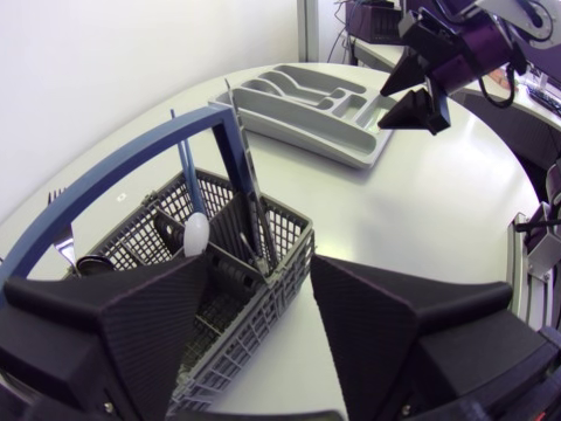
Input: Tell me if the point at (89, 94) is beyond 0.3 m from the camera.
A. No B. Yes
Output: B.
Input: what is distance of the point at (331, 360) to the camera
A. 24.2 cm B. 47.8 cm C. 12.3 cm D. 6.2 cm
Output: A.
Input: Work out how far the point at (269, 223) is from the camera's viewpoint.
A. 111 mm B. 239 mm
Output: B.
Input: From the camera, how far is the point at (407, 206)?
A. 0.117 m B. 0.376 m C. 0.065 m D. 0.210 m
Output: B.
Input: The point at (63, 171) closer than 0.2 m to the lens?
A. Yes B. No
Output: B.
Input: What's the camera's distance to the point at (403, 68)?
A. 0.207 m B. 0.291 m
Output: B.
